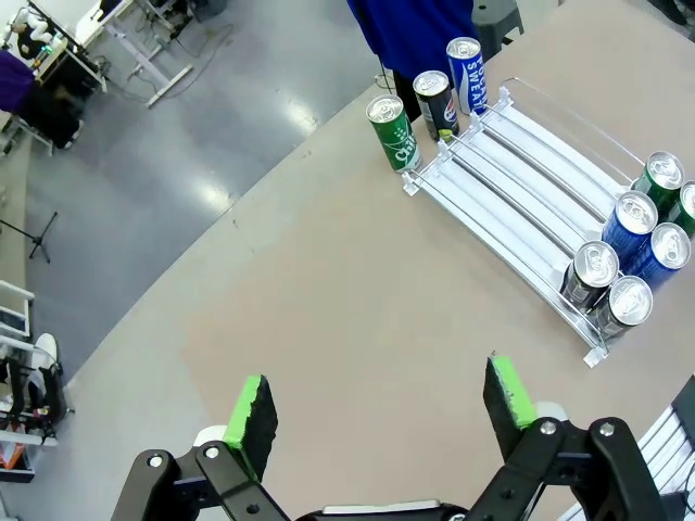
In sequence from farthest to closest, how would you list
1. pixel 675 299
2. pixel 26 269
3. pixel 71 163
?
pixel 71 163, pixel 26 269, pixel 675 299

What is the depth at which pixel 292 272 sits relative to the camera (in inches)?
24.51

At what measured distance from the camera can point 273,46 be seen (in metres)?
2.434

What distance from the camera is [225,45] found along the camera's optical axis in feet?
8.846

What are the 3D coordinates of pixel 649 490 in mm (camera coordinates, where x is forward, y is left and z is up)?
(64, -75, -56)

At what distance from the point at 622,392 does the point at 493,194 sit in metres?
0.333

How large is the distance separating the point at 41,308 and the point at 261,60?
98.91 inches

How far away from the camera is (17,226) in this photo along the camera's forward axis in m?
3.113

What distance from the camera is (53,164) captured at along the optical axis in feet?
10.498

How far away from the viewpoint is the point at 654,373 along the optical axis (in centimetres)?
38.6

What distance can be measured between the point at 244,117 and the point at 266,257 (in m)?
1.863

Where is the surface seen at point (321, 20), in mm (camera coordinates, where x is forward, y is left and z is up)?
(2367, 174, 1711)

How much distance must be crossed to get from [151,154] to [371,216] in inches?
95.78

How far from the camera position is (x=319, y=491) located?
0.489 metres

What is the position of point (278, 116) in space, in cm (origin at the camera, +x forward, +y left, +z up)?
(210.8, 38.9, 84.8)

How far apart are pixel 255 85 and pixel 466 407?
7.877 ft

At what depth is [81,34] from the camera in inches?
110.05

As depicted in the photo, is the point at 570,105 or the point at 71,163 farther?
the point at 71,163

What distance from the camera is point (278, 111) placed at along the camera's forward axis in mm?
2127

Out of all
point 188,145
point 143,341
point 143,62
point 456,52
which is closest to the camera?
point 456,52

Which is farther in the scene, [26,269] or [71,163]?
[71,163]

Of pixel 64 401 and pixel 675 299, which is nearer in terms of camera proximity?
pixel 675 299

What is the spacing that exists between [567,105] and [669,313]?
0.372 m
